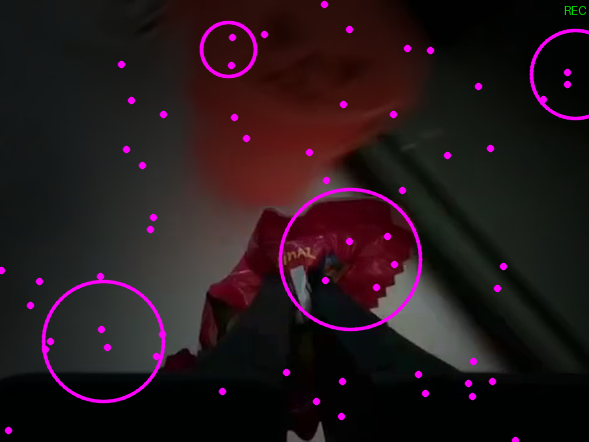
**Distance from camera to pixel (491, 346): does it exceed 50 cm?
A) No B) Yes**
A)

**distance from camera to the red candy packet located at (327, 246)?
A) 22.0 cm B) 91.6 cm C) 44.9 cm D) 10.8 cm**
D)

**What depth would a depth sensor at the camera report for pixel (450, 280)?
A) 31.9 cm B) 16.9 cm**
A)

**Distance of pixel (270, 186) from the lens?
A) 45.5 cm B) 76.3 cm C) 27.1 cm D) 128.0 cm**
C)

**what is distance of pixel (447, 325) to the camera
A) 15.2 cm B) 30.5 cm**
B)

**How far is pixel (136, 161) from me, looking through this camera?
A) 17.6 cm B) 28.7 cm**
B)

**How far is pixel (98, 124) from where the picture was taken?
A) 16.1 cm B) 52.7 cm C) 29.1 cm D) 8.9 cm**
C)

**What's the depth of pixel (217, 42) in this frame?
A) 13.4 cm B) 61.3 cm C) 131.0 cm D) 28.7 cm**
D)

